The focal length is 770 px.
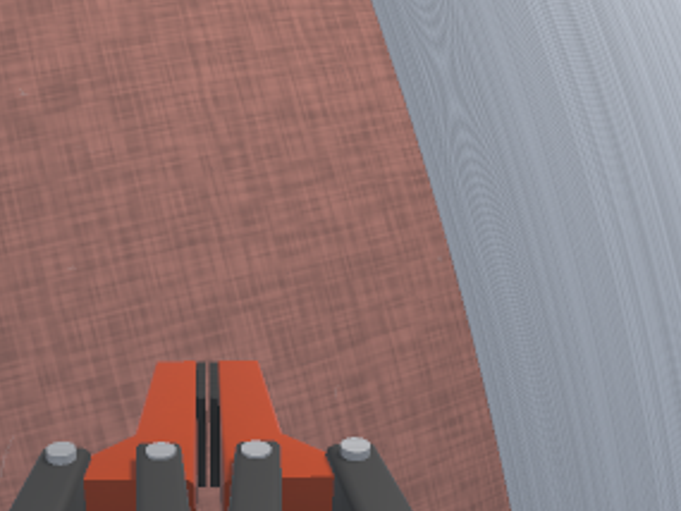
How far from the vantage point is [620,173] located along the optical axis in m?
0.47

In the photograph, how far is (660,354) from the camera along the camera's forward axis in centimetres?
46.6

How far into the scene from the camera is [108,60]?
375 mm

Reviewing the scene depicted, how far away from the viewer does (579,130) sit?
490 mm

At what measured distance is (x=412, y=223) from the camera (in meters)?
0.43

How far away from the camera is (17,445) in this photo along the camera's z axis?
0.33 meters
